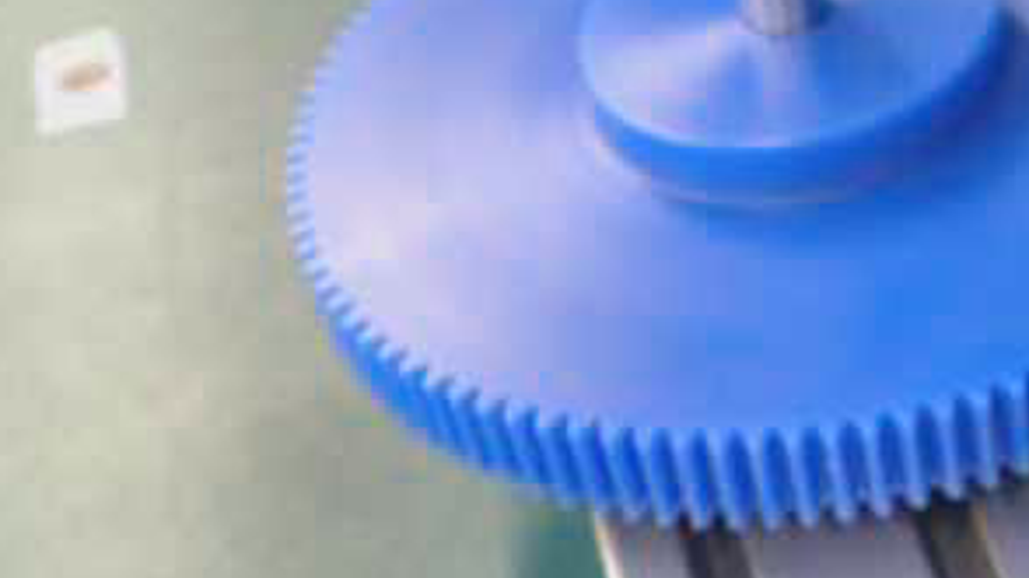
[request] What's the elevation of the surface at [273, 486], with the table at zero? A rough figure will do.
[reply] approx. 0 centimetres
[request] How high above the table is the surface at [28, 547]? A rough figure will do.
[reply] approx. 0 centimetres
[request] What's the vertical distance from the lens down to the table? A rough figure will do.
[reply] approx. 24 centimetres
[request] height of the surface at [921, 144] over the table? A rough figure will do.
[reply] approx. 6 centimetres
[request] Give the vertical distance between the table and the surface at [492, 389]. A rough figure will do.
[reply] approx. 5 centimetres
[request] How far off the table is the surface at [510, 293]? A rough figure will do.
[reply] approx. 5 centimetres
